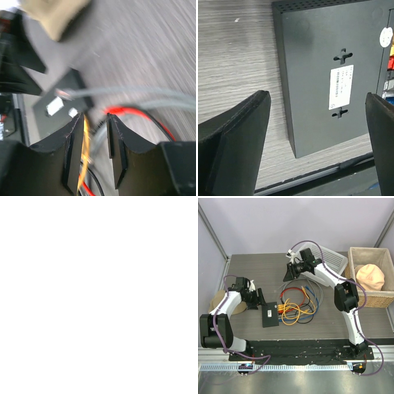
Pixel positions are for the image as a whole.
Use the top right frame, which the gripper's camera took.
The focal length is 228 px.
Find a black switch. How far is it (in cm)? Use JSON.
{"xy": [333, 66], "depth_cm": 18.9}
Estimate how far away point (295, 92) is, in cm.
18.7
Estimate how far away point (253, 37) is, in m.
0.174
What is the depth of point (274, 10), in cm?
16.3
